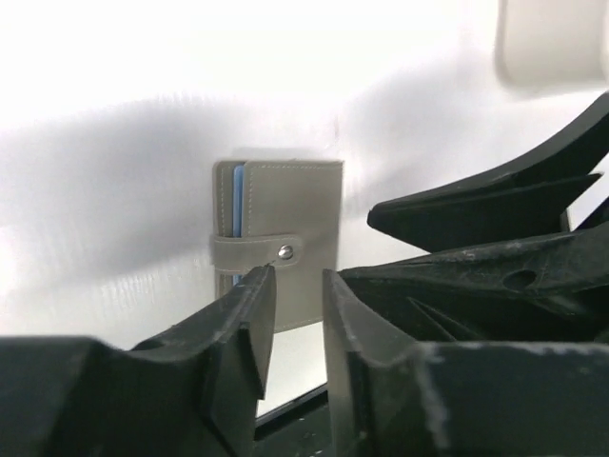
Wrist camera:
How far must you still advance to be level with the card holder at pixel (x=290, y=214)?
6.5 cm.
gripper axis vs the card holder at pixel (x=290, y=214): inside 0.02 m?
No.
